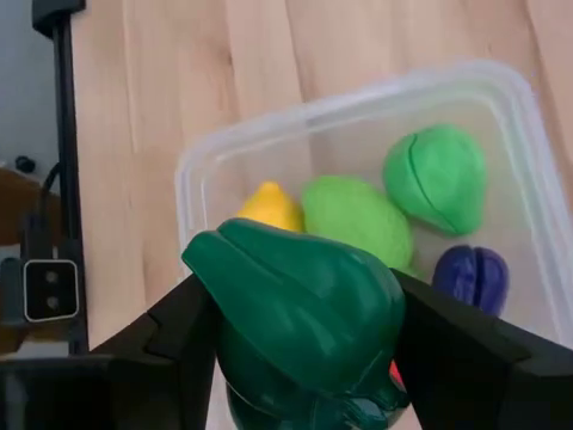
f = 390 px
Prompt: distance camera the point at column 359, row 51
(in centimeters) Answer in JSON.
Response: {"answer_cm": 25.7}

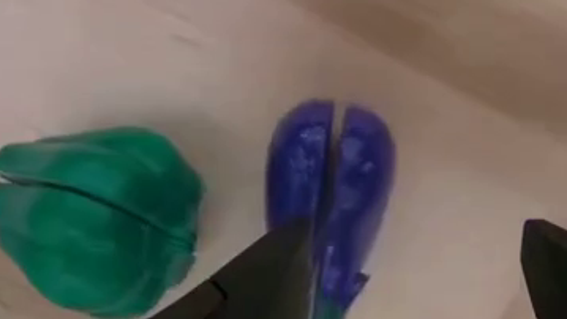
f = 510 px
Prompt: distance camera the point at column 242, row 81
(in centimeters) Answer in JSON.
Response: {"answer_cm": 15.3}

